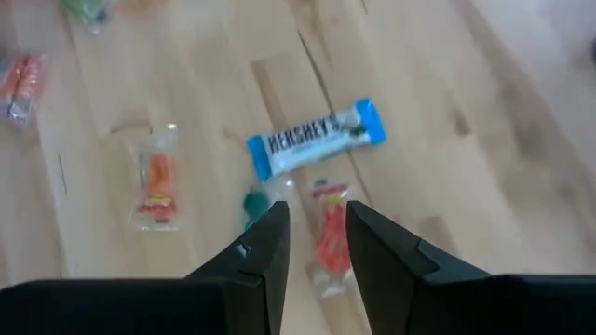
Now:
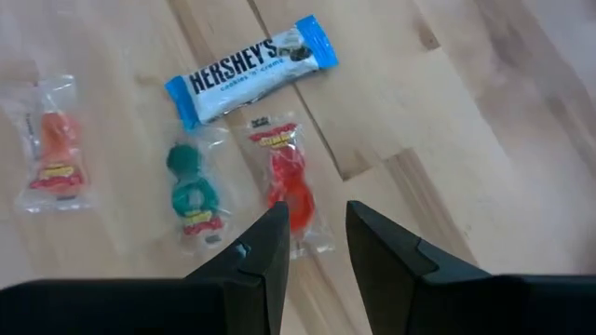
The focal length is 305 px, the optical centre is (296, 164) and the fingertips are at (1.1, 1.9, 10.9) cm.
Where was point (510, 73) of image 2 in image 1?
[530, 163]
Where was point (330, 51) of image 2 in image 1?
[380, 129]
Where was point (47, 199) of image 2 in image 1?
[148, 221]
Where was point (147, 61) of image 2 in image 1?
[233, 120]
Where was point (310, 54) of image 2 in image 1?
[365, 132]
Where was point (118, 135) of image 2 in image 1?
[206, 177]
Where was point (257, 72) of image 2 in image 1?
[321, 141]
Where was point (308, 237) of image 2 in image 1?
[348, 280]
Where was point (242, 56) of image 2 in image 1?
[311, 127]
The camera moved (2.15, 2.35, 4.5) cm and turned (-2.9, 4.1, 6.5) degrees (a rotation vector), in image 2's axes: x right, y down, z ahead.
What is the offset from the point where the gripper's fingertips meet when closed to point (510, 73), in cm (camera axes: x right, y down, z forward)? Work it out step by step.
Match in image 1: (530, 163)
Lens distortion: small
Corrected for the turn = (530, 163) rotated by (2.9, -4.1, -6.5) degrees = (495, 124)
Disparity in y = 124 - 73 = 51 px
Pixels from centre = 124 - 164 = -40 px
Depth = (focal length * move down - pixels from centre * move ahead) / disparity = (305 * 2.35 - (-40) * 4.5) / 51 = (716.75 - (-180)) / 51 = 896.75 / 51 = 17.6 cm
Right of the camera ~ 12.6 cm
Down from the camera ~ -5.4 cm
From the fingertips = (right, down, depth) - fingertips = (12.6, -5.4, 17.6) - (1.1, 1.9, 10.9) = (11.5, -7.3, 6.7) cm
If I closed now, would that point be between the fingertips? no
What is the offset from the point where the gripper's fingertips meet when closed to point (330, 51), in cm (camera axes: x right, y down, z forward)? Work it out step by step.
Match in image 1: (380, 129)
Lens distortion: small
Corrected for the turn = (380, 129) rotated by (2.9, -4.1, -6.5) degrees = (352, 106)
Disparity in y = 106 - 51 = 55 px
Pixels from centre = 106 - 164 = -58 px
Depth = (focal length * move down - pixels from centre * move ahead) / disparity = (305 * 2.35 - (-58) * 4.5) / 55 = (716.75 - (-261)) / 55 = 977.75 / 55 = 17.8 cm
Right of the camera = (x - centre x) * depth / focal length = (330 - 296) * 17.8 / 305 = 2.0 cm
Down from the camera = (y - centre y) * depth / focal length = (51 - 164) * 17.8 / 305 = -6.6 cm
From the fingertips = (right, down, depth) - fingertips = (2.0, -6.6, 17.8) - (1.1, 1.9, 10.9) = (0.9, -8.5, 6.9) cm
If I closed now, would that point be between the fingertips? no
